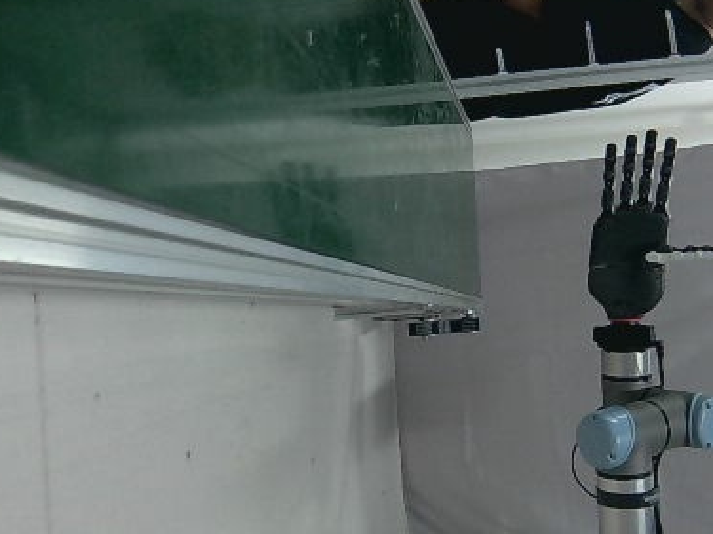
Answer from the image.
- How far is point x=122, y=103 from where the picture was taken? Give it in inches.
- Around 9.0 in.
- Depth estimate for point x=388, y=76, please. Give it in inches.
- Maybe 26.1 in.
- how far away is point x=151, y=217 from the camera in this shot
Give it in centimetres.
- I'd estimate 24.3 cm.
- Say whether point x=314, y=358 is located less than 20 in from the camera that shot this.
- nope
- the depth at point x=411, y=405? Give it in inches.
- 68.4 in.
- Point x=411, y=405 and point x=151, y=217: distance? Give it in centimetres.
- The distance is about 153.1 cm.
